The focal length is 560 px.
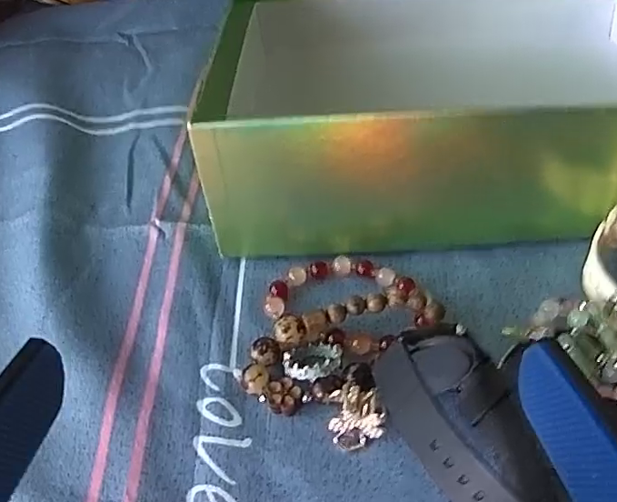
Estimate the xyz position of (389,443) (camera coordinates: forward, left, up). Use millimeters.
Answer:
(188, -29, -68)

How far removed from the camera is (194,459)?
188 millimetres

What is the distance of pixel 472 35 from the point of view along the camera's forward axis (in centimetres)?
37.1

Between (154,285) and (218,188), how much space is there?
58mm

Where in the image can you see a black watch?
(472, 461)

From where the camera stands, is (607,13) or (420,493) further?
(607,13)

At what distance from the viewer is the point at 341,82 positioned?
0.342m

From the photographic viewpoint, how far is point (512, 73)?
1.104 feet

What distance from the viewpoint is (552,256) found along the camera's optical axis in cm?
23.7

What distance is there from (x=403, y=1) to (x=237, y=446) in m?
0.304

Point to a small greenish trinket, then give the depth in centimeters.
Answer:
(599, 343), 18.8 centimeters

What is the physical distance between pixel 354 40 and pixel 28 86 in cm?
25.3

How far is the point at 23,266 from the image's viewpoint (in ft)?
0.828

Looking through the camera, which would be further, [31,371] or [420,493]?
[420,493]

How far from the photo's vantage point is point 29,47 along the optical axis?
43.3 centimetres

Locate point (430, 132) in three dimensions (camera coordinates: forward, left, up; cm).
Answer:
(19.6, -4.4, 4.2)

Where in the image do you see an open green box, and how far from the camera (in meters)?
(490, 170), 0.209 meters

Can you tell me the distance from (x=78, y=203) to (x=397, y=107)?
0.190 m

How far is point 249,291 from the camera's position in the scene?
24.0cm

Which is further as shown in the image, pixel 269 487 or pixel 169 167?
pixel 169 167
